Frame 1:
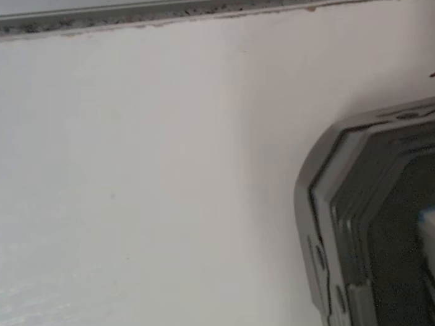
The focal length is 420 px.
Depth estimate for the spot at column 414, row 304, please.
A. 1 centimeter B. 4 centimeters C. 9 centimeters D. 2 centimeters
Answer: C
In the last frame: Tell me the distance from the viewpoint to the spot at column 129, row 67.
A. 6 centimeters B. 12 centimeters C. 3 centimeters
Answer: B
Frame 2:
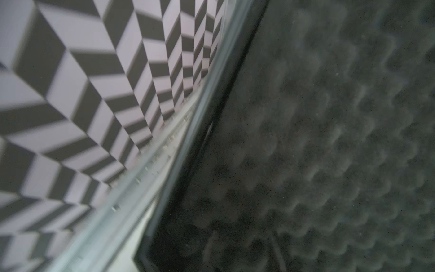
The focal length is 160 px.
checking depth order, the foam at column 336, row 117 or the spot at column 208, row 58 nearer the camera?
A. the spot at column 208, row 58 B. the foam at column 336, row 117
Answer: B
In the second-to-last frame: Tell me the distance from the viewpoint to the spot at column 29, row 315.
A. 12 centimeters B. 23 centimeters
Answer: A
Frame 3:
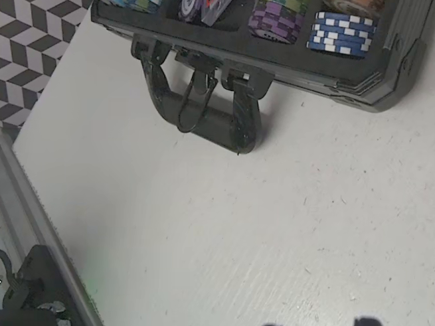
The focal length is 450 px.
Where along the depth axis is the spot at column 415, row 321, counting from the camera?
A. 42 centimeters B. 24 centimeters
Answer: B
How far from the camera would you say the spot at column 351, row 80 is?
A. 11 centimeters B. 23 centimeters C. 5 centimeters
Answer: B
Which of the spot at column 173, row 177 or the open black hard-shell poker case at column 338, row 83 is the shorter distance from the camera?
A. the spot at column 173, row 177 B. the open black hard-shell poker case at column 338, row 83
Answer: B
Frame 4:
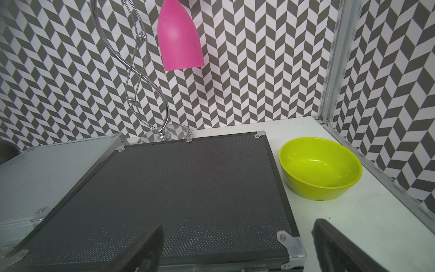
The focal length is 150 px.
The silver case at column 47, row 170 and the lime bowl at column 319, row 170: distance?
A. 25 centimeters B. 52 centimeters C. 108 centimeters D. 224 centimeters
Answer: B
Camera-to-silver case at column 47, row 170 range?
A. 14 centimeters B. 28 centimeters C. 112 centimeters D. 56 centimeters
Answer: B
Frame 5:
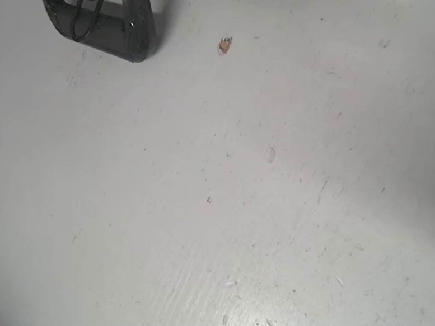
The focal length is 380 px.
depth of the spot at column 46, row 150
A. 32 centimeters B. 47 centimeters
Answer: A
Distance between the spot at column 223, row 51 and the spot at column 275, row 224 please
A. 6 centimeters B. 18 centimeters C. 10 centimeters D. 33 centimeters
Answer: C
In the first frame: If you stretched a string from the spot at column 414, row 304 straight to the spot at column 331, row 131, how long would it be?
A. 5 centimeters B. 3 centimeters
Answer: A
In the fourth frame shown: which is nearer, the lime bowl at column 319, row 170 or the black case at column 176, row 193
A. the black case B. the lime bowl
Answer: A
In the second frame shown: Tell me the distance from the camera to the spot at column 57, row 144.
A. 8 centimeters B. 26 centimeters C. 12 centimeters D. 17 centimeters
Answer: C
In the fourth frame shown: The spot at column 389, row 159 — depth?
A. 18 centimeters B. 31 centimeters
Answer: B
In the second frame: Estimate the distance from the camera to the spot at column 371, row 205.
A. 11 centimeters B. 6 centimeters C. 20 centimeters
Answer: A
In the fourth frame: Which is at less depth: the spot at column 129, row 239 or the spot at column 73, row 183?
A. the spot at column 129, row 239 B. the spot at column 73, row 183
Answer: A
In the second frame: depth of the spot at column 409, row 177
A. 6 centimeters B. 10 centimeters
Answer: B
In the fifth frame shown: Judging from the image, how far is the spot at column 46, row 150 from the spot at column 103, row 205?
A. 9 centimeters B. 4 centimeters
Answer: A
